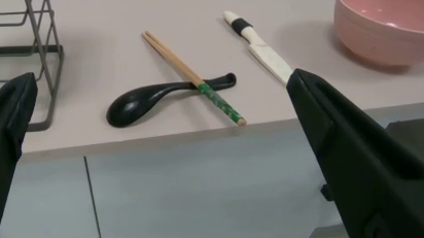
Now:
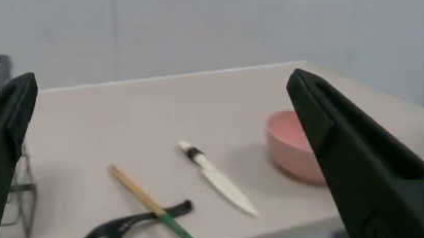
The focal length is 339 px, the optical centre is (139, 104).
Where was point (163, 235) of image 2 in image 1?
[200, 107]
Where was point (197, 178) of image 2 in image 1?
[243, 52]
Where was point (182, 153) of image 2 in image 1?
[227, 24]
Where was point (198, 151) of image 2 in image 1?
[246, 24]
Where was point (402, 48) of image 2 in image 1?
out of view
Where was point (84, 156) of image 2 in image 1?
[116, 21]
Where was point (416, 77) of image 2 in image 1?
out of view
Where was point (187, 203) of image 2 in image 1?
[231, 77]
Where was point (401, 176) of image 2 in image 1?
on the gripper
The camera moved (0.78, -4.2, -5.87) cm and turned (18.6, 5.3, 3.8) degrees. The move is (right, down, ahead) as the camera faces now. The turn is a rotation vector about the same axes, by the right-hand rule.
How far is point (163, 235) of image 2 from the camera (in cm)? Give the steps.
Same point in image 1: (200, 107)
Lens distortion: small
Without the rotation = (200, 107) rotated by (-18.6, -5.3, -3.8) degrees = (174, 217)
Disparity in y = 217 − 235 = -18 px
Pixels from centre = 217 − 104 = 113 px
Depth = (focal length × move down − pixels from centre × move ahead) / disparity = (339 × (-4.2) − 113 × (-5.87)) / (-18) = (-1423.8 − (-663.31)) / (-18) = -760.49 / (-18) = 42.2 cm
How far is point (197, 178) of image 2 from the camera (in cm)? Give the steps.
Same point in image 1: (243, 52)
Lens distortion: small
Without the rotation = (243, 52) rotated by (-18.6, -5.3, -3.8) degrees = (209, 157)
Disparity in y = 157 − 178 = -21 px
Pixels from centre = 157 − 104 = 53 px
Depth = (focal length × move down − pixels from centre × move ahead) / disparity = (339 × (-4.2) − 53 × (-5.87)) / (-21) = (-1423.8 − (-311.11)) / (-21) = -1112.69 / (-21) = 53.0 cm
